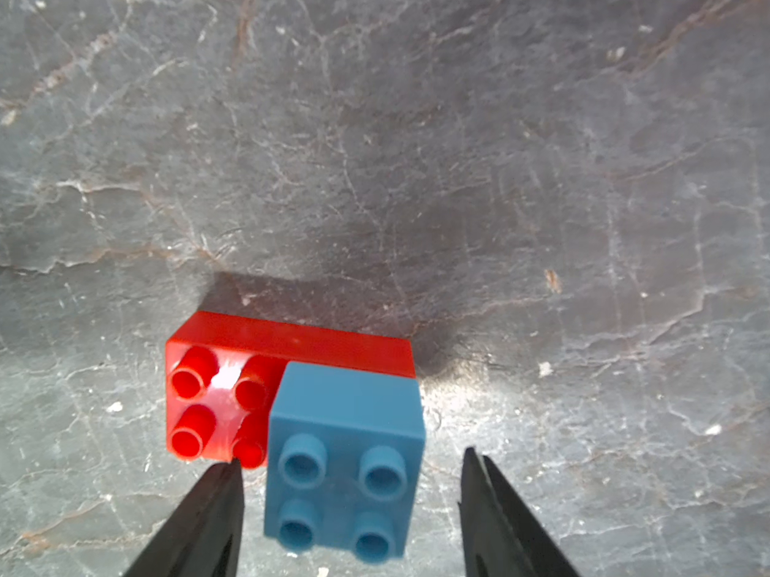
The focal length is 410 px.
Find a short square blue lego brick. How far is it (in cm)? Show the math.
Pixel: (347, 435)
Endpoints: (268, 452), (418, 474)
Span in pixels = sqrt((418 - 268)**2 + (474 - 452)**2) = 152 px
Physical span ~ 3.2 cm
Depth = focal length * physical span / span in pixels = 410 * 3.2 / 152 = 8.6 cm
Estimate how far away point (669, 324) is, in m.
0.114
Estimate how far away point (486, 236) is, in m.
0.111
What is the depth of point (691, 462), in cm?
12.4
